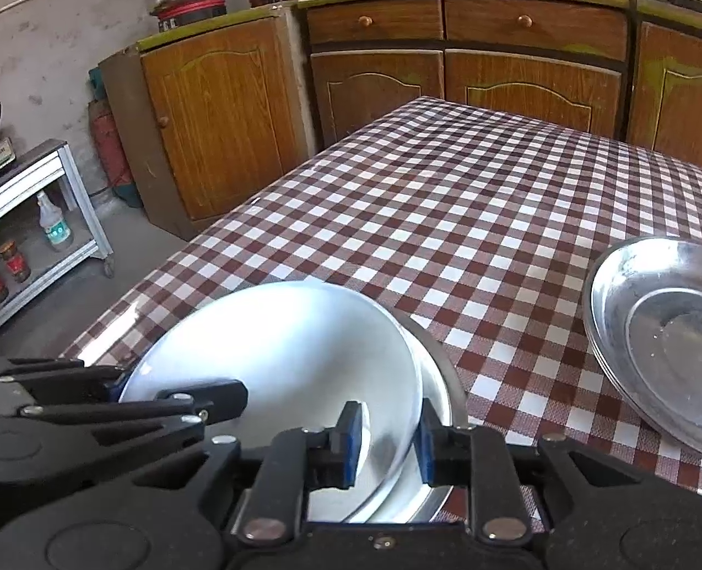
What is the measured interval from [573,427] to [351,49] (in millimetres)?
943

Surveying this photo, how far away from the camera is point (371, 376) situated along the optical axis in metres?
0.157

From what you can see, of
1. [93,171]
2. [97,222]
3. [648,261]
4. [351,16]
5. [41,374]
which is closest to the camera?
[41,374]

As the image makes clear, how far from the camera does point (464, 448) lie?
0.093m

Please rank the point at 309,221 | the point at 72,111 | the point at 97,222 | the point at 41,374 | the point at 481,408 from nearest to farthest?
1. the point at 41,374
2. the point at 481,408
3. the point at 309,221
4. the point at 97,222
5. the point at 72,111

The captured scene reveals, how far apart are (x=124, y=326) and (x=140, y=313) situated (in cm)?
1.8

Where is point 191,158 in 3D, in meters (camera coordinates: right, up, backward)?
(-0.457, 0.362, -1.069)

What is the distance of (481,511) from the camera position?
5.8 centimetres

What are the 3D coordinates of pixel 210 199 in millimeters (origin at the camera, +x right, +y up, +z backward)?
(-420, 257, -1160)

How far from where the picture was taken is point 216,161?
108.7 centimetres

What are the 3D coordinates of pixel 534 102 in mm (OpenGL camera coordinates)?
(355, 369, -699)

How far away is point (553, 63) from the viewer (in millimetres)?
626

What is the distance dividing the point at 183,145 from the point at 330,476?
114.8cm

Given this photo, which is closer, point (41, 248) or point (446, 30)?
point (446, 30)

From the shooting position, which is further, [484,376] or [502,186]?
[502,186]

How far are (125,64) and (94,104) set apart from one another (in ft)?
2.235

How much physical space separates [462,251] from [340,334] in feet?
0.644

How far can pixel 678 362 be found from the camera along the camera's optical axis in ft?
0.669

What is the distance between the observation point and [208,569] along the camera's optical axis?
0.145 ft

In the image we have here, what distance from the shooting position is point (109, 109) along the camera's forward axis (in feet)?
4.467

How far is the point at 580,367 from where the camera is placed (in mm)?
227

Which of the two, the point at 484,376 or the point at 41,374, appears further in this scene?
the point at 484,376

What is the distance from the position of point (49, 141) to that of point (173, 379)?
1485mm
